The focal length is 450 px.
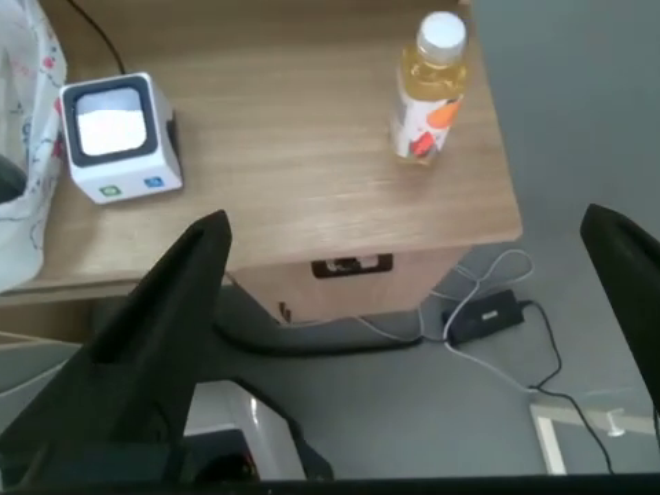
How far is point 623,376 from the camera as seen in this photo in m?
1.124

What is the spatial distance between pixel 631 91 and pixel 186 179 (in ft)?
5.112

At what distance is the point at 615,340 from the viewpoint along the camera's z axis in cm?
115.5

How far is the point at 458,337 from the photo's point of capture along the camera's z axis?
1.077m

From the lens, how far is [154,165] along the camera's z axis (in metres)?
0.465

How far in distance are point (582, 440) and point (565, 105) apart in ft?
3.349

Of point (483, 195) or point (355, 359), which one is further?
point (355, 359)

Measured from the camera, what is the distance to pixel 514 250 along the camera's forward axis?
1244 mm

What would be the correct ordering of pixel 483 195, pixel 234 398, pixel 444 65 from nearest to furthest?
1. pixel 444 65
2. pixel 483 195
3. pixel 234 398

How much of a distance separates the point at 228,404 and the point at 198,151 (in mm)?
559

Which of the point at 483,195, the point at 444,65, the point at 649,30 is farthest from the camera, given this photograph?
the point at 649,30

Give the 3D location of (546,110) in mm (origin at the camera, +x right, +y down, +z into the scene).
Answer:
(704, -446, 1401)

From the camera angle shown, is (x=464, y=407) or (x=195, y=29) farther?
(x=464, y=407)

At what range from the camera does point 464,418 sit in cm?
108.1

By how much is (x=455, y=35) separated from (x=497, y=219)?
0.722 ft

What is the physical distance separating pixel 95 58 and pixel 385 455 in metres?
0.974

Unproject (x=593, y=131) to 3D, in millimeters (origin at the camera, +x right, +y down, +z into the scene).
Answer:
(851, -377, 1379)

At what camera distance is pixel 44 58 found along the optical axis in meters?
0.490

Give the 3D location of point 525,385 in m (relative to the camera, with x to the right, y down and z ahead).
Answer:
(0.499, 0.352, 1.104)

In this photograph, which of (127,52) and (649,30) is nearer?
(127,52)

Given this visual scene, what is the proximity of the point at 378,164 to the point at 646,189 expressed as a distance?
4.038 feet

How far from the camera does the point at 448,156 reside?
0.521 metres

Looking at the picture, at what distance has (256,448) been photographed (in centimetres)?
86.2
